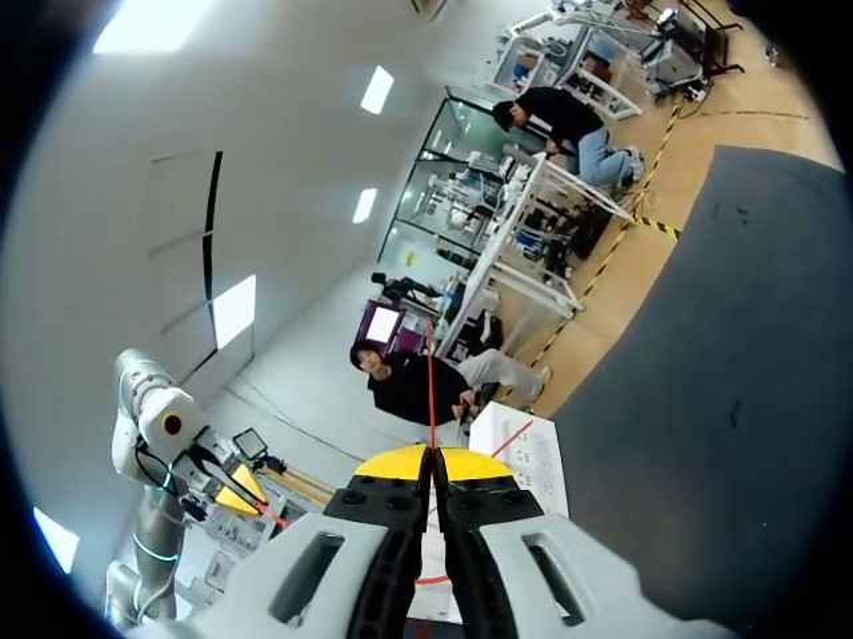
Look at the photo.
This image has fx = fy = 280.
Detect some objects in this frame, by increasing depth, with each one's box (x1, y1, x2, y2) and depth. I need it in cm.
1. white box: [469, 402, 569, 517]; 29.1 cm
2. white metal workbench: [434, 157, 633, 357]; 170.5 cm
3. computer monitor: [356, 300, 404, 346]; 256.7 cm

